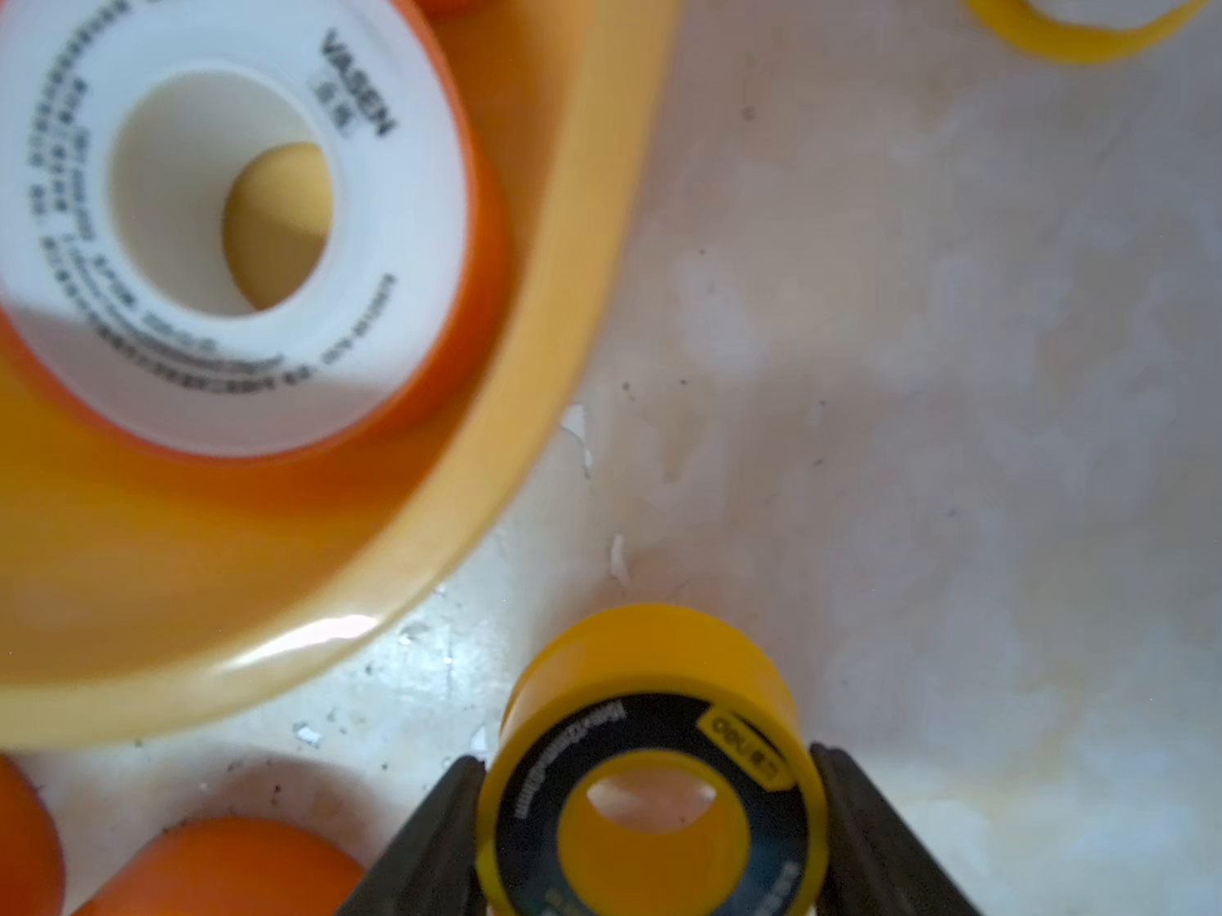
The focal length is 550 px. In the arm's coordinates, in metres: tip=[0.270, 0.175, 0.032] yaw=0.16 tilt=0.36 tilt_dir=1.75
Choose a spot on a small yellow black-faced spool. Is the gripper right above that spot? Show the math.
Small yellow black-faced spool: pixel (653, 695)
Spot straight below the gripper: (655, 716)
Gap right in the picture ≈ 0.000 m
Gap up in the picture ≈ 0.022 m
Picture right, in the arm's axes = (cos(yaw), sin(yaw)) = (cos(0.16), sin(0.16)) = (0.987, 0.159)
Picture up, in the arm's axes = (-sin(yaw), cos(yaw)) = (-0.159, 0.987)
Move = gap right × picture right + gap up × picture up = 0.000 × (0.987, 0.159) + 0.022 × (-0.159, 0.987) = (-0.003, 0.022) m
Target = tip + move = (0.270, 0.175) + (-0.003, 0.022) = (0.267, 0.197) m
Length of the move = √((-0.003)² + 0.022²) = 0.022 m
Lined up (within 0.02 m)? 0.022 ≥ 0.02, so no
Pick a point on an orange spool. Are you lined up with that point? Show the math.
Orange spool: pixel (228, 891)
Spot straight below the gripper: (655, 716)
Gap right in the picture ≈ -0.081 m
Gap up in the picture ≈ -0.025 m
Picture right, in the arm's axes = (cos(yaw), sin(yaw)) = (cos(0.16), sin(0.16)) = (0.987, 0.159)
Picture up, in the arm's axes = (-sin(yaw), cos(yaw)) = (-0.159, 0.987)
Move = gap right × picture right + gap up × picture up = -0.081 × (0.987, 0.159) + (-0.025) × (-0.159, 0.987) = (-0.076, -0.038) m
Target = tip + move = (0.270, 0.175) + (-0.076, -0.038) = (0.194, 0.137) m
Length of the move = √((-0.076)² + (-0.038)²) = 0.085 m
Lined up (within 0.02 m)? 0.085 ≥ 0.02, so no
